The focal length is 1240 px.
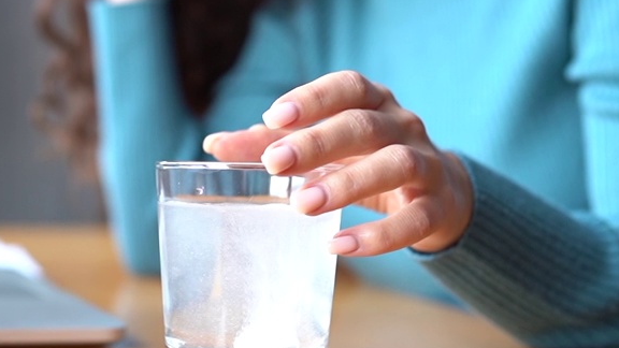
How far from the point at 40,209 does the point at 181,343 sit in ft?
13.2

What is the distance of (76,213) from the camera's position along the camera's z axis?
4.48 meters

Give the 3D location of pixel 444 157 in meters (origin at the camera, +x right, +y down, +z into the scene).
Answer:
(0.07, -0.01, 0.66)

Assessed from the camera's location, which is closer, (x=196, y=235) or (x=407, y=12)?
(x=196, y=235)

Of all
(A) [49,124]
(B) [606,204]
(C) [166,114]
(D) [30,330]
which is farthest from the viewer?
(A) [49,124]

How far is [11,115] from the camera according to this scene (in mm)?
4356

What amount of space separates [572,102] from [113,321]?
1.98ft

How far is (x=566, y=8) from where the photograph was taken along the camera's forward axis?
1112 millimetres

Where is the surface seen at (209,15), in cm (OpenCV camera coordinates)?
(-12, -19, 149)

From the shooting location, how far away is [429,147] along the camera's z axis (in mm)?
641

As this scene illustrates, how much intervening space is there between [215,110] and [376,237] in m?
0.89

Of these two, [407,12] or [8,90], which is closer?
[407,12]

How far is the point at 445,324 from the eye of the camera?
87 centimetres

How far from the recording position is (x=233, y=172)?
1.69 ft

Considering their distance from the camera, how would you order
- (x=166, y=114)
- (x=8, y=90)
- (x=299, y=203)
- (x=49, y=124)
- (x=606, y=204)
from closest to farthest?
(x=299, y=203) → (x=606, y=204) → (x=166, y=114) → (x=49, y=124) → (x=8, y=90)

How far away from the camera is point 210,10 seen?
1.49 m

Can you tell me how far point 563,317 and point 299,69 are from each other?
75 centimetres

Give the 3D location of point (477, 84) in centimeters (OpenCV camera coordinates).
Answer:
(16, -9, 120)

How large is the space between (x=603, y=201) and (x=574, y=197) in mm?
218

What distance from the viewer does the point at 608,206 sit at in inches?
37.1

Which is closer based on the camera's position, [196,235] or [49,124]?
[196,235]

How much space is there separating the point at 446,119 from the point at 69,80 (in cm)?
57

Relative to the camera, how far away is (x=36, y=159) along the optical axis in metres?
4.42
